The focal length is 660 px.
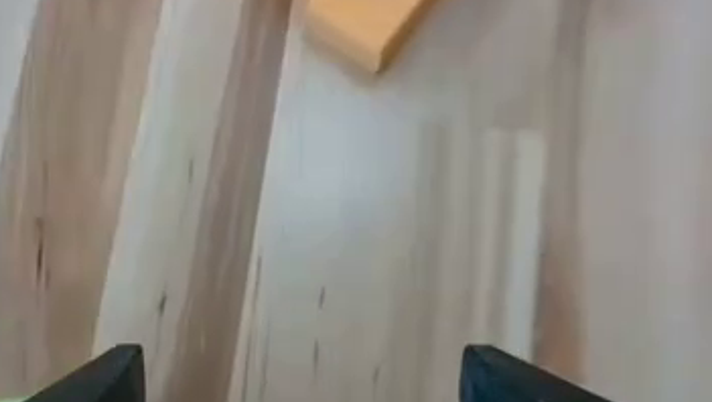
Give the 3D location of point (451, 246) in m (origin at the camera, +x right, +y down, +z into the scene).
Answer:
(0.029, 0.015, 0.212)

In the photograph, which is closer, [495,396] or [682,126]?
[495,396]

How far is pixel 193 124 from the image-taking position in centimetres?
21.4

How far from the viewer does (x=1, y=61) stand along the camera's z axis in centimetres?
21.3

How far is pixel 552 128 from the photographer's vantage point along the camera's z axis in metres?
0.226

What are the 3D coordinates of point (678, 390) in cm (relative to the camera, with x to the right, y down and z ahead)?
(9.5, 5.7, 20.7)

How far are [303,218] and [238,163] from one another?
0.091 ft

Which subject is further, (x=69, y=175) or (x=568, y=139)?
(x=568, y=139)

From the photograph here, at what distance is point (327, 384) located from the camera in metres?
0.196

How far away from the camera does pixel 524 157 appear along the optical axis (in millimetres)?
223

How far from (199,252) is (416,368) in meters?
0.076

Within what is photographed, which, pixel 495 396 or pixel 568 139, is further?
pixel 568 139

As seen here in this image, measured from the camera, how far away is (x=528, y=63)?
0.232 meters

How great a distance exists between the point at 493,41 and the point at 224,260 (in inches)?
4.53

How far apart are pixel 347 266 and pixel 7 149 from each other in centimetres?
11.9

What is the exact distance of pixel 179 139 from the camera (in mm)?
212

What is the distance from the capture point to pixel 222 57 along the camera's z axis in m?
0.221

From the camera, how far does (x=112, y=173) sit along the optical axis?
0.677 feet

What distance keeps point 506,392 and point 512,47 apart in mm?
162

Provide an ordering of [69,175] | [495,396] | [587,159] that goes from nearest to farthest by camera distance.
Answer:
[495,396]
[69,175]
[587,159]

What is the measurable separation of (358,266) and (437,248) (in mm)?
25

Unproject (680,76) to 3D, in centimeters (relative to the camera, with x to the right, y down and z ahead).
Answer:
(10.3, -3.9, 23.6)

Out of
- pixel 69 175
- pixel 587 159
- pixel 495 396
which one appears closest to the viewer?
pixel 495 396
